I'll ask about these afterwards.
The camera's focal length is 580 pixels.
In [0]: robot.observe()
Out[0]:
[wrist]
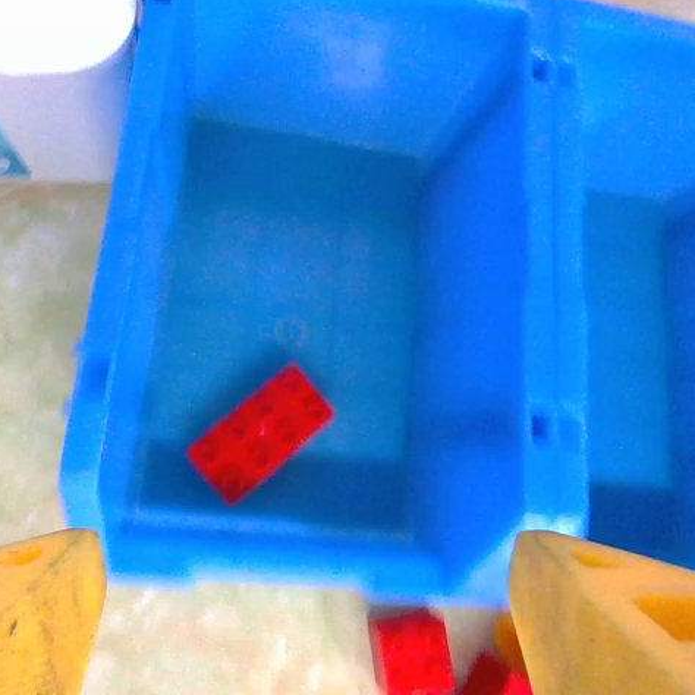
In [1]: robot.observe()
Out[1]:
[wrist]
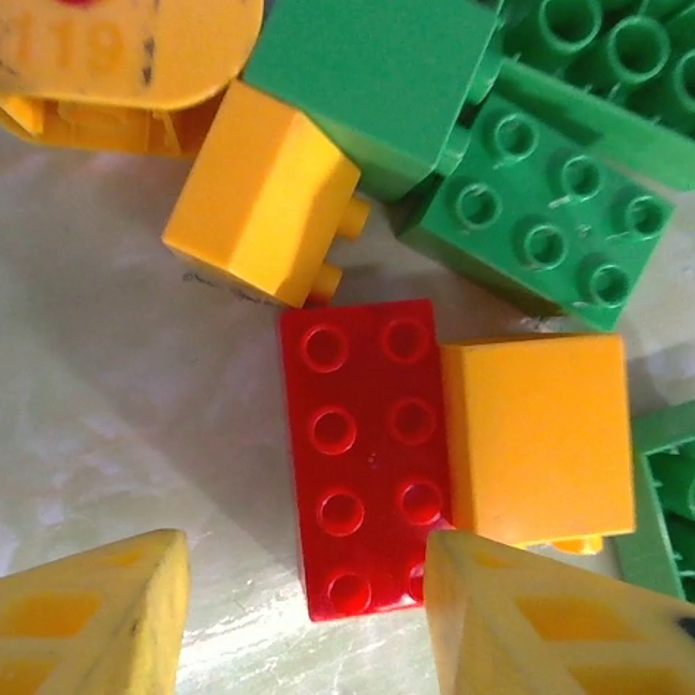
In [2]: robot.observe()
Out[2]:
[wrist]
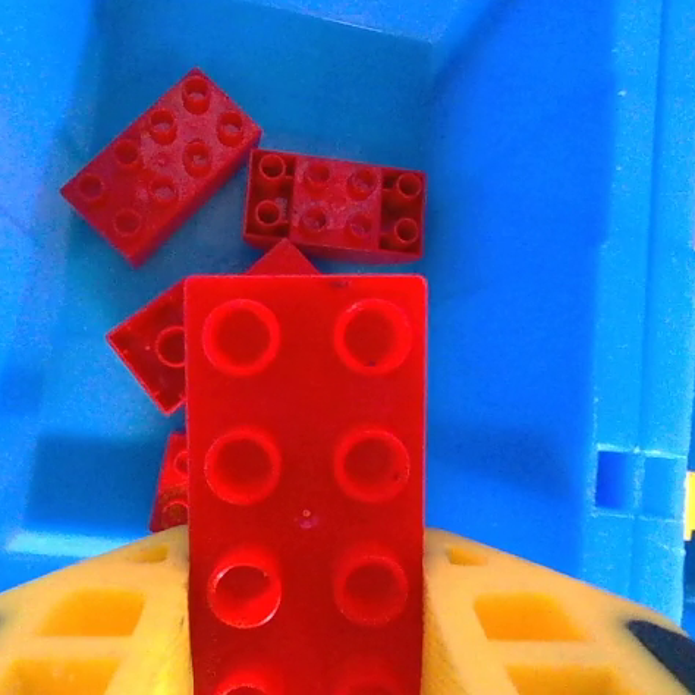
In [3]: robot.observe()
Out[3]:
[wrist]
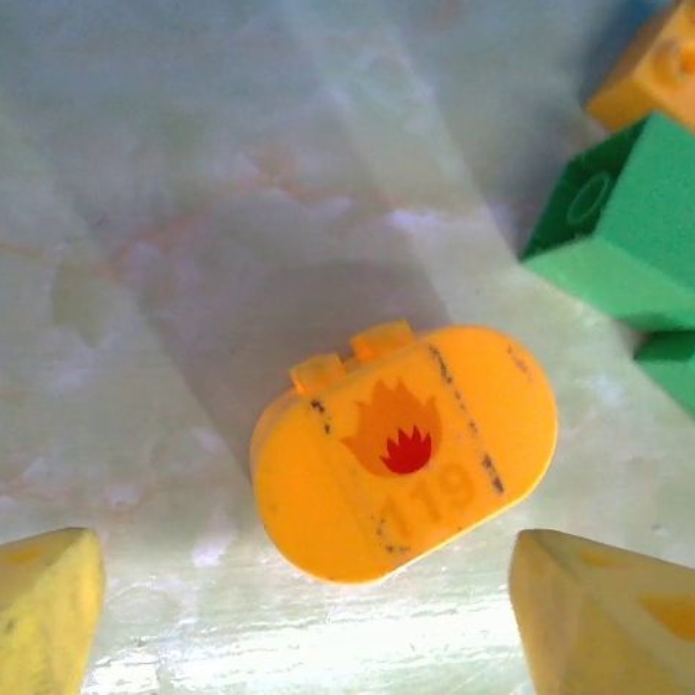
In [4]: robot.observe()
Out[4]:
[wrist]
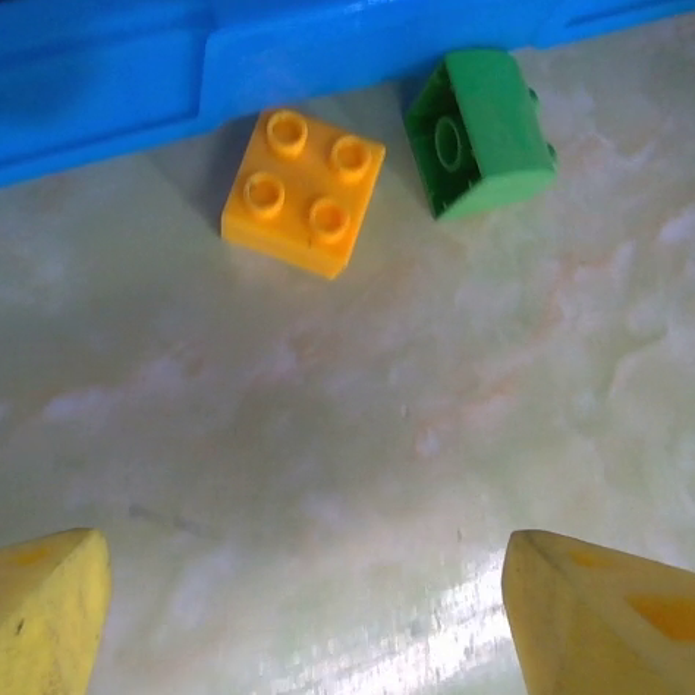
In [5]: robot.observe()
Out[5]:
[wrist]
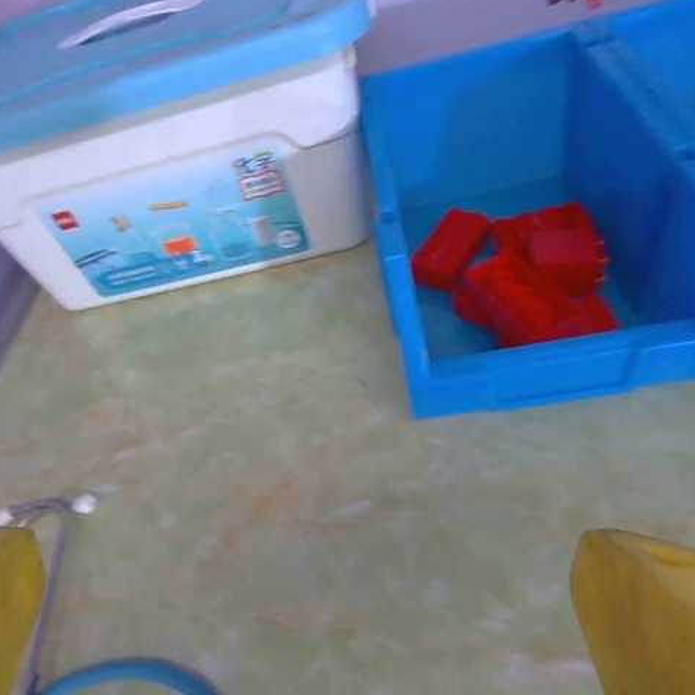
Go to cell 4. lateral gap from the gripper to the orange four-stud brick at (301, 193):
left by 0.002 m
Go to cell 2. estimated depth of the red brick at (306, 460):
0.073 m
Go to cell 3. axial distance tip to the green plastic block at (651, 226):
0.049 m
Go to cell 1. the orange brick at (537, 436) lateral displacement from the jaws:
right by 0.043 m
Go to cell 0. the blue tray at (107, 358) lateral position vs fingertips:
left by 0.059 m
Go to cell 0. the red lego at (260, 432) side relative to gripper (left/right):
left
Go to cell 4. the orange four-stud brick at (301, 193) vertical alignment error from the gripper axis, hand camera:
up by 0.037 m
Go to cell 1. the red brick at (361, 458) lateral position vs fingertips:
right by 0.011 m
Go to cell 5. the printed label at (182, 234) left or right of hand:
left
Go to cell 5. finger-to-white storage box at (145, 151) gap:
0.335 m
